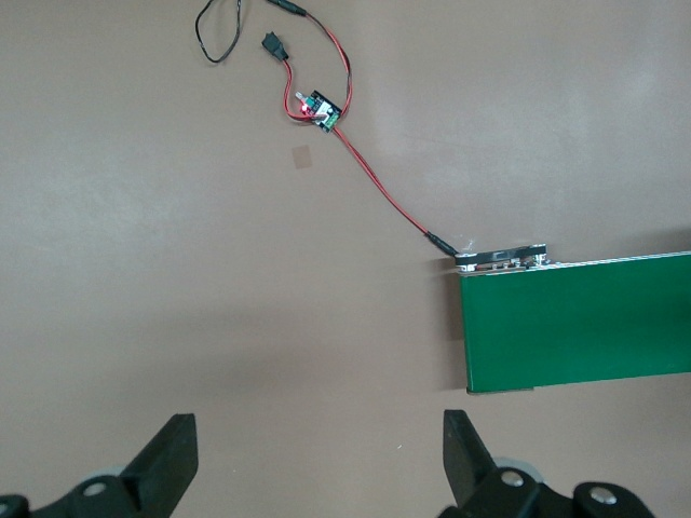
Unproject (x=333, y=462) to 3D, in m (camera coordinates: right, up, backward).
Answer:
(-0.023, -0.293, -0.615)

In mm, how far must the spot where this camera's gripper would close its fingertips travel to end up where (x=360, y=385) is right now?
453

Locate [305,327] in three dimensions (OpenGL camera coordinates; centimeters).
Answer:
(-6.2, -9.1, -59.7)

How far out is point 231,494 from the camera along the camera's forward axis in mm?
625

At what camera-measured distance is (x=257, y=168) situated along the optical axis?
1.895 ft

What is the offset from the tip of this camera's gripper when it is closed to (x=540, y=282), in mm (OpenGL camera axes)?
(245, 40, -345)

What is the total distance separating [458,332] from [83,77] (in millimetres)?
630

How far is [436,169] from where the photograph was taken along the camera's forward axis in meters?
0.569

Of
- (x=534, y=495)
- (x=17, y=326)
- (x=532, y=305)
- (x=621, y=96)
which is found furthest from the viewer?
(x=17, y=326)

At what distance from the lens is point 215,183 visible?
1.910ft

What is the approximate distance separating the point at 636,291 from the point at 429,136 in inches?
12.74

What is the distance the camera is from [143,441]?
24.50 inches

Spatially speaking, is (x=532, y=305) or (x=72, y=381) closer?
(x=532, y=305)

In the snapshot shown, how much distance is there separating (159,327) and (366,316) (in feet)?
0.988

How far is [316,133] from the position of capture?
56.9 centimetres

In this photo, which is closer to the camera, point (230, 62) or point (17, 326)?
point (230, 62)

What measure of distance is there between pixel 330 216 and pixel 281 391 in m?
0.263

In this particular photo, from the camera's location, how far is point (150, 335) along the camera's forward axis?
0.607m

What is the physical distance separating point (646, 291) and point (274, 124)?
519 mm

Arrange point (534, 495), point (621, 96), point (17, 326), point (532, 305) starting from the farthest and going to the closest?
point (17, 326), point (621, 96), point (532, 305), point (534, 495)

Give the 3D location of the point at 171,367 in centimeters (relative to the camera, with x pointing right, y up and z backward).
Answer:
(-26.0, -15.2, -61.0)

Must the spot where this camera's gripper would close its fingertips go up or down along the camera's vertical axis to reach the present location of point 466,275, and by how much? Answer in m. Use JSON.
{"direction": "up", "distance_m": 0.047}

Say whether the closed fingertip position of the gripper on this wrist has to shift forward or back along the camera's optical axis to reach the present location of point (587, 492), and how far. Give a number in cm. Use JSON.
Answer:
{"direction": "back", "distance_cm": 6.7}

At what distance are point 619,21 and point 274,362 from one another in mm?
650

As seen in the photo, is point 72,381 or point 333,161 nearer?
point 333,161

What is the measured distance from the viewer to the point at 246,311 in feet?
1.962

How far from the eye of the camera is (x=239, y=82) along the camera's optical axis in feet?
1.856
